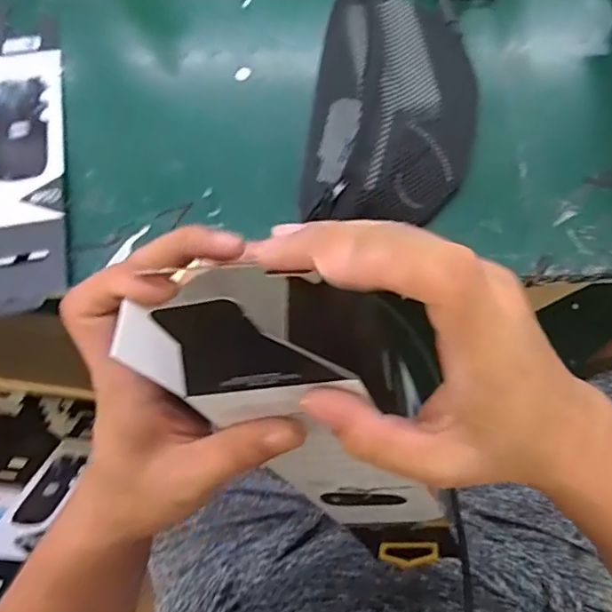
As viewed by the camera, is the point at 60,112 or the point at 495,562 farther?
the point at 60,112

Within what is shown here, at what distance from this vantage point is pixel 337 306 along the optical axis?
0.216m

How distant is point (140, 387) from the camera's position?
8.77 inches

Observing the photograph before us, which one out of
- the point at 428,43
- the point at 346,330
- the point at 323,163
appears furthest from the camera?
the point at 428,43

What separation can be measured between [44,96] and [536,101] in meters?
0.488

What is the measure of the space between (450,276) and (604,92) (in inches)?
19.56

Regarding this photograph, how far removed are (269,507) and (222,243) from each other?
41.0 centimetres

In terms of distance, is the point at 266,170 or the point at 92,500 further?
the point at 266,170

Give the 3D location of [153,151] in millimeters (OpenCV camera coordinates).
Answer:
(-139, -147, 521)

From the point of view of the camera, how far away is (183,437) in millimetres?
240

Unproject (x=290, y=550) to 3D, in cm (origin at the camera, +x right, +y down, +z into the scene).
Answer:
(-0.9, 23.6, 50.8)

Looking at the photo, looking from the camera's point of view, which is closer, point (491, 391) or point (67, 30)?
point (491, 391)

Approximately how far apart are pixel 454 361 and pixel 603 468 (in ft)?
0.345

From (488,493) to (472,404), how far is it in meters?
0.421

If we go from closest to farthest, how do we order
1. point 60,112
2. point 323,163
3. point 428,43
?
point 323,163, point 428,43, point 60,112

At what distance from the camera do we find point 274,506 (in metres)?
0.564

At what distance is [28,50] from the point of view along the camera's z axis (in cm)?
58.6

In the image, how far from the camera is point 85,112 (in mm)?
542

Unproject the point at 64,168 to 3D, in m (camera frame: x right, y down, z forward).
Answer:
(-0.218, -0.129, 0.527)

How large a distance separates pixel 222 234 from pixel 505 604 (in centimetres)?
40.6

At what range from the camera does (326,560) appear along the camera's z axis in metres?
0.448

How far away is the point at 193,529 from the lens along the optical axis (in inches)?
21.04

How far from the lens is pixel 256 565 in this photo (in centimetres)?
49.9
